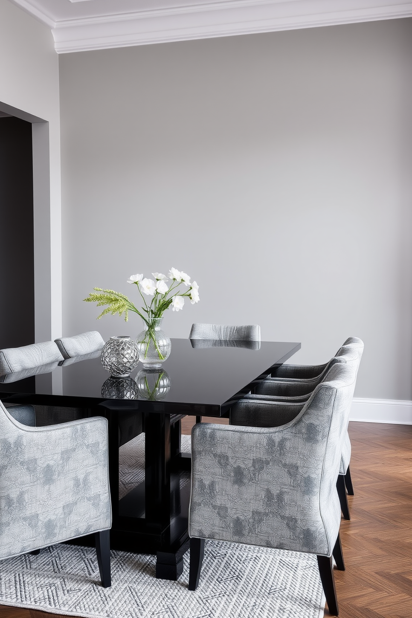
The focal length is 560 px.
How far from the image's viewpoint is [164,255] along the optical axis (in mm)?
5543

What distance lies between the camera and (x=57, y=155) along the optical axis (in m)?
5.74

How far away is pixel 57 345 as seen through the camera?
3.23 meters

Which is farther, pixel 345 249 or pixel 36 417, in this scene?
pixel 345 249

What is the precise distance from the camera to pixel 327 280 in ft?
16.8

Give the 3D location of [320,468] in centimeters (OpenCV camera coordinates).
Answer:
(39, 54, 192)

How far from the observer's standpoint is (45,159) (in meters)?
5.62

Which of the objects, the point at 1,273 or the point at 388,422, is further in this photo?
the point at 1,273

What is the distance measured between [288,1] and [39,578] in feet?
16.0

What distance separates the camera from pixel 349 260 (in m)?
5.07

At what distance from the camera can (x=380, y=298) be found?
16.4 feet

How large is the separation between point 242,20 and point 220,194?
1582 mm

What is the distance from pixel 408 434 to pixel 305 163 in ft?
8.30

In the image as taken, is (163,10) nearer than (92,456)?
No

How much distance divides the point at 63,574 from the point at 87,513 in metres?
0.40

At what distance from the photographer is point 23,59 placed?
5166mm

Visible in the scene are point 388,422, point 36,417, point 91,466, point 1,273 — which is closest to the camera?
point 91,466

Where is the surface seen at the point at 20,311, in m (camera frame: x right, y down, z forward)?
(-2.29, 0.03, 6.95)

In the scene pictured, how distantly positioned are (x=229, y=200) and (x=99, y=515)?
374cm

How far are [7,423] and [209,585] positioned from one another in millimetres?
1029

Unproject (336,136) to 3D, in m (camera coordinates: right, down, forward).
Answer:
(1.17, -1.55, 5.03)

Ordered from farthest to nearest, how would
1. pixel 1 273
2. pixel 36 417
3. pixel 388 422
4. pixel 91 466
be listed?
pixel 1 273
pixel 388 422
pixel 36 417
pixel 91 466

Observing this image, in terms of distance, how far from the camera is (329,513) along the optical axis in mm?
1978
